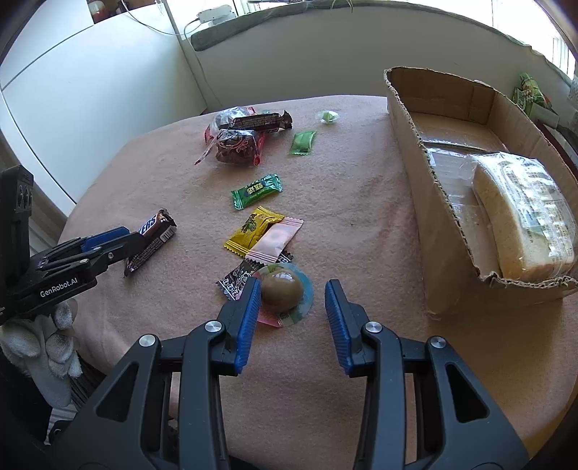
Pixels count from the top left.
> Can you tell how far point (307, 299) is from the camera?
Around 132 millimeters.
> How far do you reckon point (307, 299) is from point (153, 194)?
Close to 238 millimeters.
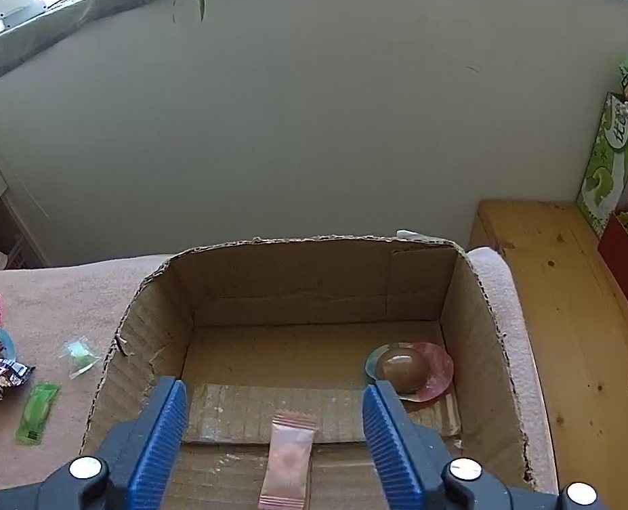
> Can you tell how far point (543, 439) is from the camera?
Around 186 millimeters.
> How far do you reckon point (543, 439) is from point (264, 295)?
Close to 180 millimeters.
